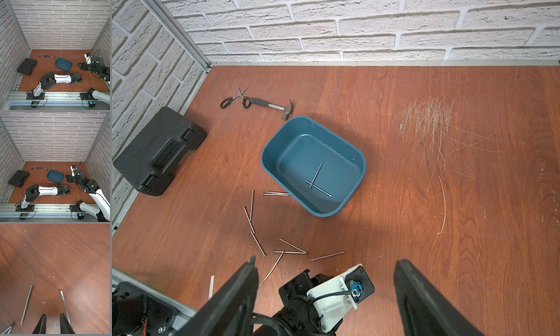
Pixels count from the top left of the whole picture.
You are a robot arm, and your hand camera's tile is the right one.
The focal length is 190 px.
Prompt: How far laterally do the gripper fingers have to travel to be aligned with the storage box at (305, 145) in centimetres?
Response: Something like 6.4 cm left.

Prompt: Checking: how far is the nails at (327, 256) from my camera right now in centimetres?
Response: Somewhere near 40.1 cm.

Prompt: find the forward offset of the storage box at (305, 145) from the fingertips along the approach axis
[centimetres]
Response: 42.4 cm more.

